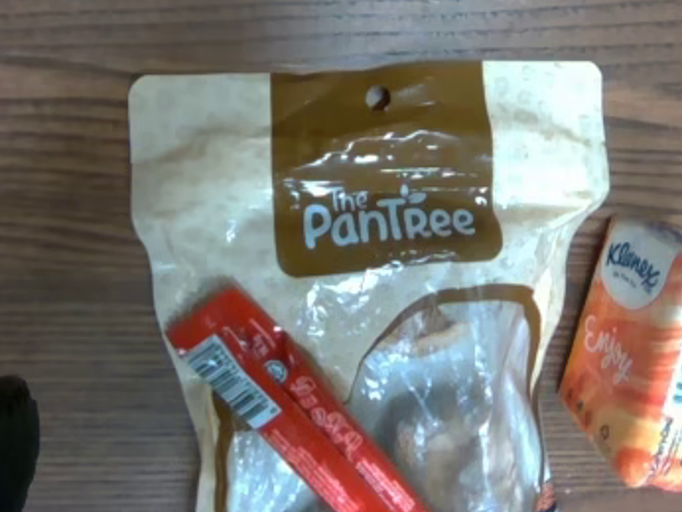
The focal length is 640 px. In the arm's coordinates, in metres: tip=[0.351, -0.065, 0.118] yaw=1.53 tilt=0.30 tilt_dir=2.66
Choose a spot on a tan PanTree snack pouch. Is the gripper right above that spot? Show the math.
Tan PanTree snack pouch: pixel (379, 193)
Where the gripper would land: (319, 238)
Error right in the picture: about 0.020 m
Error up in the picture: about 0.012 m
Picture right, in the arm's axes = (cos(yaw), sin(yaw)) = (cos(1.53), sin(1.53)) = (0.041, 0.999)
Picture up, in the arm's axes = (-sin(yaw), cos(yaw)) = (-0.999, 0.041)
Move = error right * picture right + error up * picture up = 0.020 * (0.041, 0.999) + 0.012 * (-0.999, 0.041) = (-0.011, 0.020) m
Goal = tip + move = (0.351, -0.065) + (-0.011, 0.020) = (0.340, -0.045) m
Distance to move = sqrt((-0.011)^2 + 0.020^2) = 0.023 m
Lined up (within 0.02 m)? 0.023 >= 0.02, so no
